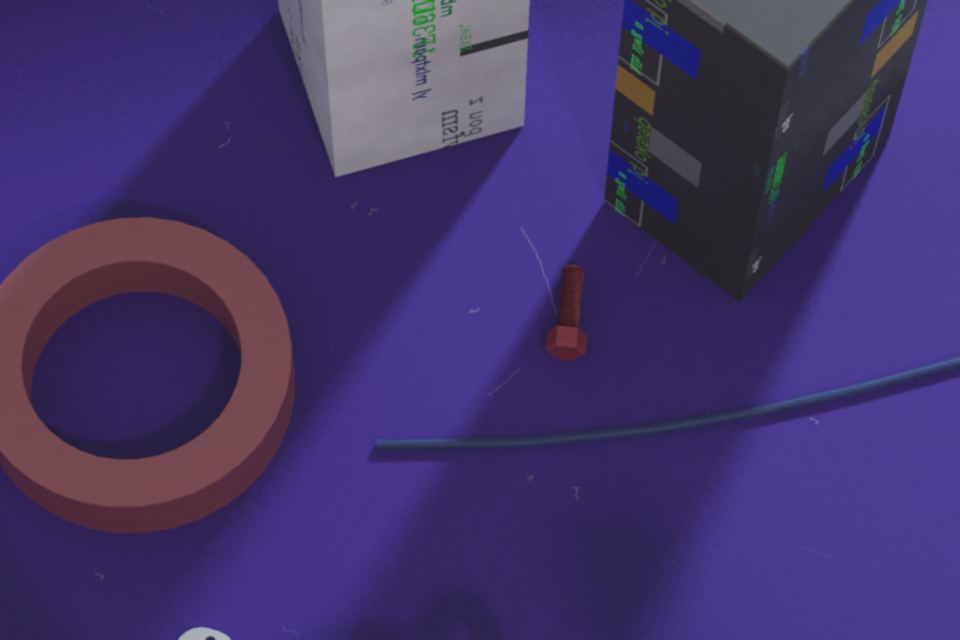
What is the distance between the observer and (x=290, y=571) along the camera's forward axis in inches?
37.47

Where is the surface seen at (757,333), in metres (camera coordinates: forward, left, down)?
(0.993, -0.099, 0.005)

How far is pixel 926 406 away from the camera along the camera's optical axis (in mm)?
981

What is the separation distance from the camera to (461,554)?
955 millimetres

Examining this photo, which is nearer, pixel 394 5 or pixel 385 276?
pixel 394 5

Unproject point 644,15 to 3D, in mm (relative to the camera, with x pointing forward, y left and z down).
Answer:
(891, -53, -98)

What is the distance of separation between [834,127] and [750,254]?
0.053 metres

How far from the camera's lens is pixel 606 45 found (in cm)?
104.5

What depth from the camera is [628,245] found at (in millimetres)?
1008

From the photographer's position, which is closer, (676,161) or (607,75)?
(676,161)

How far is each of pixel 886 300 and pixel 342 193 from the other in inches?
7.92

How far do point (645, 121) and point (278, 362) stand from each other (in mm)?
151

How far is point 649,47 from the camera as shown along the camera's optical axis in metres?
0.904

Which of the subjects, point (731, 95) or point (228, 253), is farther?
point (228, 253)

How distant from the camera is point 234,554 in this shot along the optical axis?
95.4 centimetres

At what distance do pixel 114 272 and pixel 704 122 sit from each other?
219 mm

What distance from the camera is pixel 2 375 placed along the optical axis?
37.66 inches
